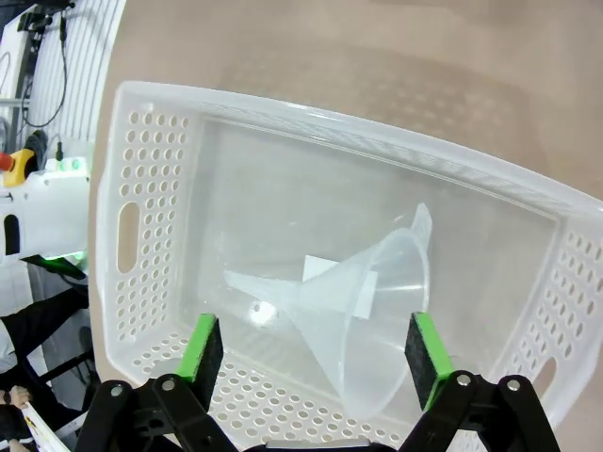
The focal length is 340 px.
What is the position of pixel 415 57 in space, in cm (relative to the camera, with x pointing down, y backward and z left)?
(-10.5, -18.1, -6.8)

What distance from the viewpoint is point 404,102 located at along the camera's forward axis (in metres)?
0.189

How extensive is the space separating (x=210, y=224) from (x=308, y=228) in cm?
8.1

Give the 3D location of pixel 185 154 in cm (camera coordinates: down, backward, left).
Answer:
(-5.8, -24.5, 9.0)

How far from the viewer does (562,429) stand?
0.596 feet

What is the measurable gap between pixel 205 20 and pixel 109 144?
0.419 feet

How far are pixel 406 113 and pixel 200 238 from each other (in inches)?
7.03

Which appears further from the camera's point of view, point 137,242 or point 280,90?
point 137,242

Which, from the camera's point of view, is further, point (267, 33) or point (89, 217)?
point (89, 217)

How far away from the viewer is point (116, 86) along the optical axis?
27.0 centimetres

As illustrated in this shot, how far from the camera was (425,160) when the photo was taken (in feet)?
0.549

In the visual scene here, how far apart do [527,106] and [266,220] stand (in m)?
0.187

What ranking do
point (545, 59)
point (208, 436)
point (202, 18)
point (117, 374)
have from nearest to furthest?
point (208, 436)
point (545, 59)
point (202, 18)
point (117, 374)

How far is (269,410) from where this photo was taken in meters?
0.229

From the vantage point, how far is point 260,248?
0.244 metres

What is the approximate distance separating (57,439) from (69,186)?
117.8 cm

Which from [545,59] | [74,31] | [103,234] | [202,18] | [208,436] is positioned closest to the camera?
[208,436]

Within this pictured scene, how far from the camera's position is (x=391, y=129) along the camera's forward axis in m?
0.127

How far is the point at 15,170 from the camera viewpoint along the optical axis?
1.672ft

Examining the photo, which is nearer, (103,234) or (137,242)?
(103,234)

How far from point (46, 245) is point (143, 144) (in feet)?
1.180

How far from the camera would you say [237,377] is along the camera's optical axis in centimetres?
25.5

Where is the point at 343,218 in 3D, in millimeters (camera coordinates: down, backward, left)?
(-8, -218, -25)
